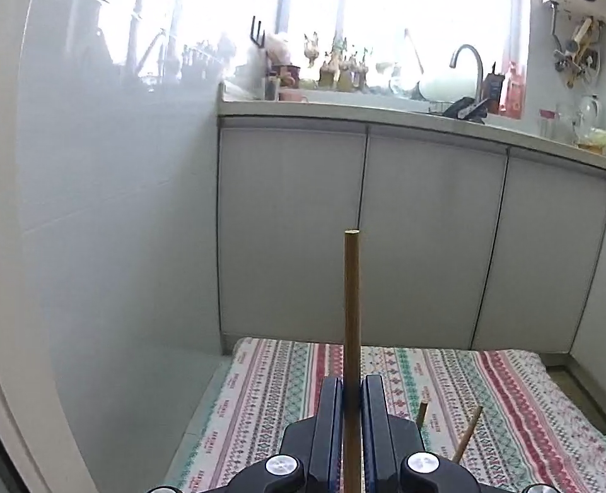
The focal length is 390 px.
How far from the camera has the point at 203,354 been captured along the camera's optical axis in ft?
3.426

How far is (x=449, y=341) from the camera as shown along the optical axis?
113.9 cm

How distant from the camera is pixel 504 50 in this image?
1.462 metres

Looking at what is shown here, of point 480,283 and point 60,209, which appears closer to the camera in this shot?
point 60,209

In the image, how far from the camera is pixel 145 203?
677 millimetres

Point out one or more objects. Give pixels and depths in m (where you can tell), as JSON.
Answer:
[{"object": "upright wooden chopstick", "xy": [350, 306]}, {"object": "cloth-covered table", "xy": [497, 400], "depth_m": 0.545}]

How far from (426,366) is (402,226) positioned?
0.493m

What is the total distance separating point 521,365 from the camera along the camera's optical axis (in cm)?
63.7

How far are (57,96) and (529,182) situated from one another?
1127mm

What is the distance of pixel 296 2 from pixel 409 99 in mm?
702

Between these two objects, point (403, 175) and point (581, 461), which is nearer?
point (581, 461)

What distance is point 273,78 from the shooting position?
134.4cm

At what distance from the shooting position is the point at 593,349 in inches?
38.30

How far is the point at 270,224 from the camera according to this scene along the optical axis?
109.3cm

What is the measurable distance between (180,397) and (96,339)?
410mm

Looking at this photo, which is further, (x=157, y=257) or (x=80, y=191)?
(x=157, y=257)

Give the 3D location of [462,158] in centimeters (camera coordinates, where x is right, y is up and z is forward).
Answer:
(43.2, 25.2, 99.0)

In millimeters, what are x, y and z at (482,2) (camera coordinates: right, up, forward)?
(790, 1193, 1427)
